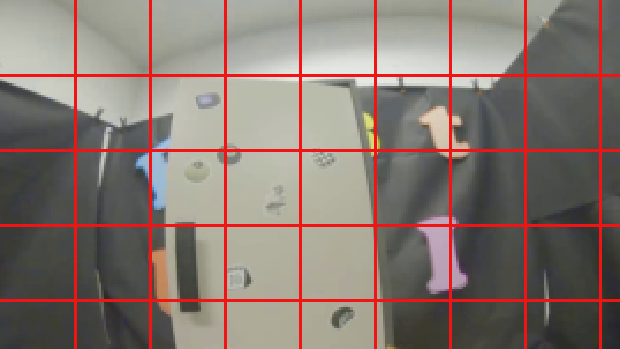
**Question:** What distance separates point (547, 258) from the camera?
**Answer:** 826 mm

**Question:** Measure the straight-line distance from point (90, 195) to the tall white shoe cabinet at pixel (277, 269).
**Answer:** 1055 mm

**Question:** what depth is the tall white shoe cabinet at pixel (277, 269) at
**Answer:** 437 mm

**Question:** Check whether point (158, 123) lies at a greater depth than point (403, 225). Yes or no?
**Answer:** yes

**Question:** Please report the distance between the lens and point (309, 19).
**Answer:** 1964 mm

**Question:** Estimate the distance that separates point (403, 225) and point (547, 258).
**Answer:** 617 mm

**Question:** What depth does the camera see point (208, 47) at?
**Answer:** 1997 mm

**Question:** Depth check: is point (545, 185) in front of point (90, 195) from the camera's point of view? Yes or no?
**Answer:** yes

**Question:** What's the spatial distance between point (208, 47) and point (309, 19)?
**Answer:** 771 mm

